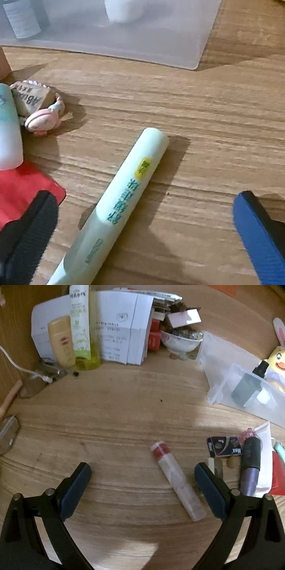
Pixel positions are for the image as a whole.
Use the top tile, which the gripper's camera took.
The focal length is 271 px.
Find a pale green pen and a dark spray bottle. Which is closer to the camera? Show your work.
Pale green pen: pixel (112, 216), depth ≈ 11.3 cm
Dark spray bottle: pixel (17, 2), depth ≈ 19.3 cm
Depths: 11.3 < 19.3
Closer: pale green pen
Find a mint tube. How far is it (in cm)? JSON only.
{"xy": [0, 127], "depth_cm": 14.1}
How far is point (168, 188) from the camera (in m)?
0.134
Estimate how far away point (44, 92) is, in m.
0.170
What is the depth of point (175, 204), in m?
0.128
